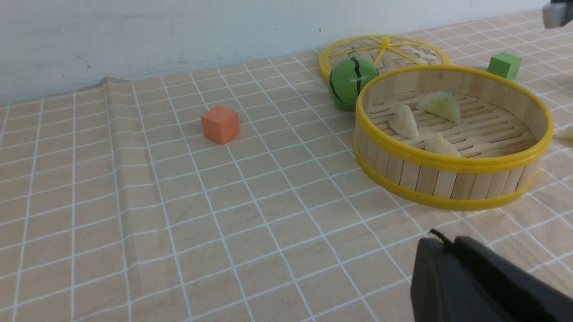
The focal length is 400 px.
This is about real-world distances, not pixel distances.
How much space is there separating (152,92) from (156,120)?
0.089m

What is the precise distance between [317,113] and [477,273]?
52.8cm

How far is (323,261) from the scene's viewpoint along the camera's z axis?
39.5 cm

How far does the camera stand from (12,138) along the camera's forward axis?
56.9 cm

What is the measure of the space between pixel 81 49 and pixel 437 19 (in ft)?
2.258

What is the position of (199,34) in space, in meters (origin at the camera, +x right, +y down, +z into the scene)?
(-0.152, -0.224, 0.689)

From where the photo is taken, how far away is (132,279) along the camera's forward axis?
38.1cm

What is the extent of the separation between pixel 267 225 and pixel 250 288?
0.264 ft

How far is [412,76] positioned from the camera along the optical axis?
56.8 cm

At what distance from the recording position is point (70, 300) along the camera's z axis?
1.197 ft

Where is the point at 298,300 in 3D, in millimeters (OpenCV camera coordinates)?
(8, 120, 361)

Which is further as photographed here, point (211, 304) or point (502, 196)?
point (502, 196)

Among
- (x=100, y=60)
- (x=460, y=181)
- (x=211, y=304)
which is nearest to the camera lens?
(x=211, y=304)

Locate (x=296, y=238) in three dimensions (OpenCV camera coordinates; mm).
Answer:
(7, 75, 419)

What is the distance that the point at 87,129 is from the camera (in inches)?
23.04

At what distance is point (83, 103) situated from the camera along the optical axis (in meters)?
0.647

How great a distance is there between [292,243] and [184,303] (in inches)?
4.65

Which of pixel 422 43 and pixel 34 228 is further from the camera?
pixel 422 43

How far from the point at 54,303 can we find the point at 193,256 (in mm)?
126

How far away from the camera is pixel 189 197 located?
18.51 inches

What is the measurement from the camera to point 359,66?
0.561 metres

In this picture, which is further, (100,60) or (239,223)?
(100,60)

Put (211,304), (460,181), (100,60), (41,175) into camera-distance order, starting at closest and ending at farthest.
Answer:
(211,304)
(460,181)
(41,175)
(100,60)
